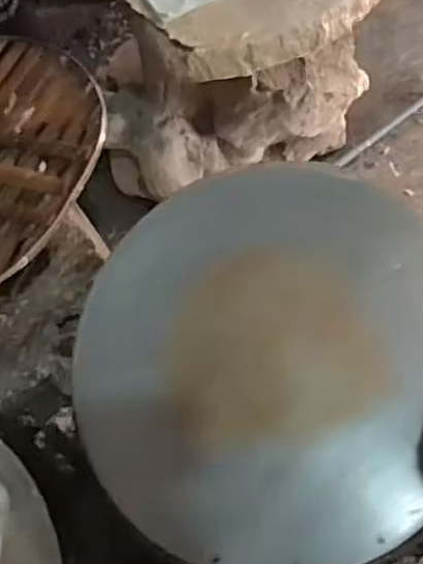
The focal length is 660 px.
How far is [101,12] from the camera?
2.01 m

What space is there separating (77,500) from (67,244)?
0.31 meters

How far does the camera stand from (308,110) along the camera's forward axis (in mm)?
1284

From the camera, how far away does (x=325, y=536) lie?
566mm

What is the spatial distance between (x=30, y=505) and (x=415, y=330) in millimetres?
383

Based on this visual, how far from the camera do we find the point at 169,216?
0.70 meters

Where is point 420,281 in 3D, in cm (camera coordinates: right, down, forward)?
(20.7, -0.1, 63.8)

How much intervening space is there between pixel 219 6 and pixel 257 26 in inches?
2.84

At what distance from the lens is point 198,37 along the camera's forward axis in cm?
92.4

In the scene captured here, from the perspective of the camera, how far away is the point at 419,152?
1.63 metres

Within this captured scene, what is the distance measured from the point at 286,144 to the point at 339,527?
1.15 m

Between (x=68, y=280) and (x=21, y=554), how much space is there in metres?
0.39

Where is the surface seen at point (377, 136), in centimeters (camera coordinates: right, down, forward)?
(43.8, -38.4, 166.2)

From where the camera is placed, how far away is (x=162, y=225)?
27.45 inches

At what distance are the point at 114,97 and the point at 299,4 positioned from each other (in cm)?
63.1

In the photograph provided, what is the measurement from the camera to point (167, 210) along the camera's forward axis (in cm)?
70.0

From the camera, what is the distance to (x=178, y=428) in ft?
2.05

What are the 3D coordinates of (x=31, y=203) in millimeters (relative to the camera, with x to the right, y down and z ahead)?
(-197, -90, 759)
